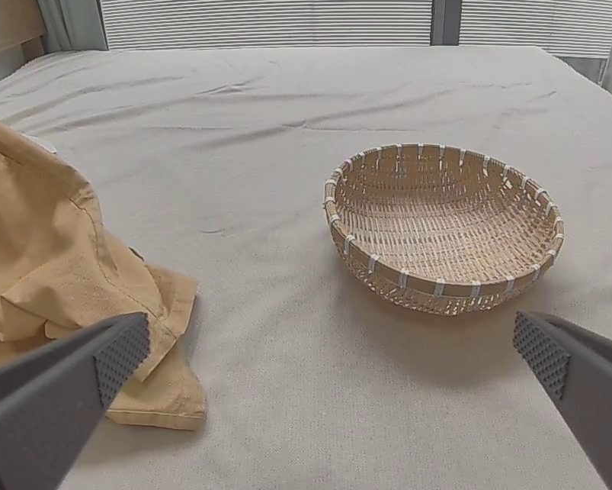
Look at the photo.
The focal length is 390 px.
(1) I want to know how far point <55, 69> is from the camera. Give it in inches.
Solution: 45 inches.
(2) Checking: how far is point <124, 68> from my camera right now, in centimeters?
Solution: 111 centimeters.
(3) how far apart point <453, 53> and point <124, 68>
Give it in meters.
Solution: 1.08 meters.
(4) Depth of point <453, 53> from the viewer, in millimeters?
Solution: 1130 millimeters.
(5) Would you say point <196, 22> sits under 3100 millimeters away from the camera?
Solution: Yes.
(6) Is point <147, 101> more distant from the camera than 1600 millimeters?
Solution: No.
